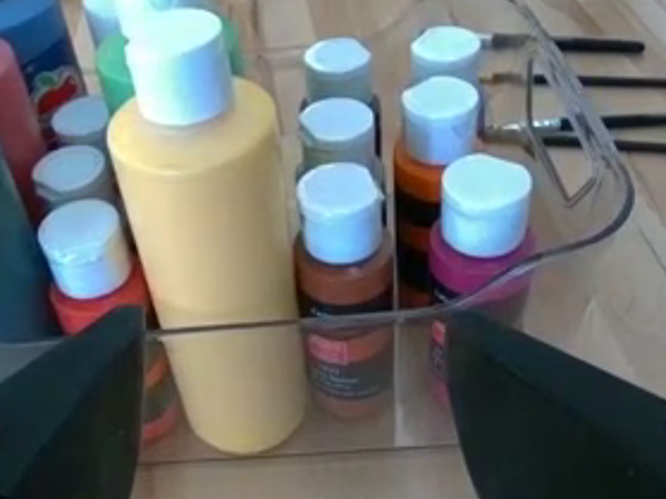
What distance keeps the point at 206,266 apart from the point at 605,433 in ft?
0.52

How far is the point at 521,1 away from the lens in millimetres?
538

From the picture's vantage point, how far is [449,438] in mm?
293

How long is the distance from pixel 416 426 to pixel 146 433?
0.326ft

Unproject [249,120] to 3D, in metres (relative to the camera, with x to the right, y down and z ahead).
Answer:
(-0.024, -0.036, 0.212)

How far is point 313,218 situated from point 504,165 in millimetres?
63

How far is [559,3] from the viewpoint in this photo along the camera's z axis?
21.24 inches

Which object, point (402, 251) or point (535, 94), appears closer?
point (402, 251)

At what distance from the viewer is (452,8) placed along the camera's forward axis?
54.2 cm

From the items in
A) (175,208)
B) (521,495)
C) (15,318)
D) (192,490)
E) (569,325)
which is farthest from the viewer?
(569,325)

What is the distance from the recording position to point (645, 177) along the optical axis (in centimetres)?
40.1

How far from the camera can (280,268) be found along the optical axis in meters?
0.24

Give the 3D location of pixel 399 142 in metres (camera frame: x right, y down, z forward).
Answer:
(0.024, -0.041, 0.295)

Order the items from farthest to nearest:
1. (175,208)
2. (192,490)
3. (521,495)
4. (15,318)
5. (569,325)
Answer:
(569,325)
(192,490)
(15,318)
(175,208)
(521,495)

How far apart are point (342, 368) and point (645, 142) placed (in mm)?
247

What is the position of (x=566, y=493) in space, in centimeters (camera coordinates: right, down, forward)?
(2.2, 2.4, 8.1)

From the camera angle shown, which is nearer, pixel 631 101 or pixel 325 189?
pixel 325 189

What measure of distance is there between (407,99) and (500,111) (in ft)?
0.60

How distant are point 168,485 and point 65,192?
0.12 meters

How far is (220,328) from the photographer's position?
0.23 metres

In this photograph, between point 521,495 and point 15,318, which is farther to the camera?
point 15,318

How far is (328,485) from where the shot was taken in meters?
0.29

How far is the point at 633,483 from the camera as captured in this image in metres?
0.07
